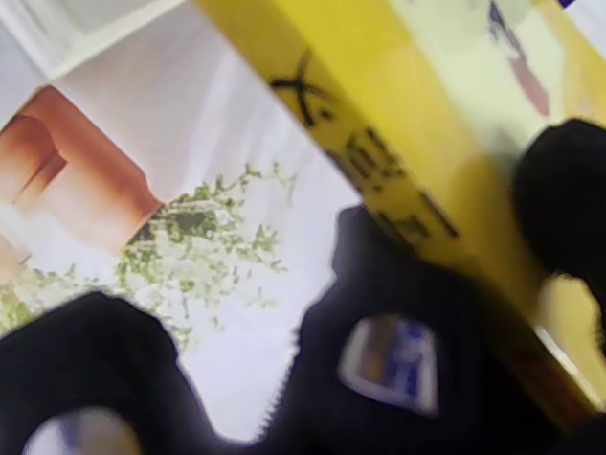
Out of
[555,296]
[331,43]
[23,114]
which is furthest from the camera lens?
[23,114]

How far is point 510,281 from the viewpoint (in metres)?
0.076

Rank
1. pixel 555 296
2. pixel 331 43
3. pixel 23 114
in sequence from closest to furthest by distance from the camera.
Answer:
pixel 331 43 < pixel 555 296 < pixel 23 114

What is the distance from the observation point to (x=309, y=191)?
417mm

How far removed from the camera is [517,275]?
78 millimetres

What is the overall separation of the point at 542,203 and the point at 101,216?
399 mm

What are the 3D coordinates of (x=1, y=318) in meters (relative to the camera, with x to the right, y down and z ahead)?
(-0.253, 0.076, 0.445)

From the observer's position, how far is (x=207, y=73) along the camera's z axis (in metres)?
0.399

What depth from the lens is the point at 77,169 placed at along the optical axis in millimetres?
417

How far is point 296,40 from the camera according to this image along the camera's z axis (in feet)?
0.199

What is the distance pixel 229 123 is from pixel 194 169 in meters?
0.046

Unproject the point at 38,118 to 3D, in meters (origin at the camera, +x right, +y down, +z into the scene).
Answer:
(-0.205, -0.085, 0.409)

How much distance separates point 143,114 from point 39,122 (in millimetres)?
81

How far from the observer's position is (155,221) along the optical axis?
425 mm

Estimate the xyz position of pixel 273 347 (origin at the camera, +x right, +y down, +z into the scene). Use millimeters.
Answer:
(-25, 103, 451)

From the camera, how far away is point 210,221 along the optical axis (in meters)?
0.425

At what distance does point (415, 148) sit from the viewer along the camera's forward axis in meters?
0.070

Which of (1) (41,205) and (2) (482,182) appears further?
(1) (41,205)

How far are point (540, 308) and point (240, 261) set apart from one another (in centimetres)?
36.5

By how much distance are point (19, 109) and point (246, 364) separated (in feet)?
0.901

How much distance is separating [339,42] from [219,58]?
355 mm

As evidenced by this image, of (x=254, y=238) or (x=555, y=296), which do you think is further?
(x=254, y=238)
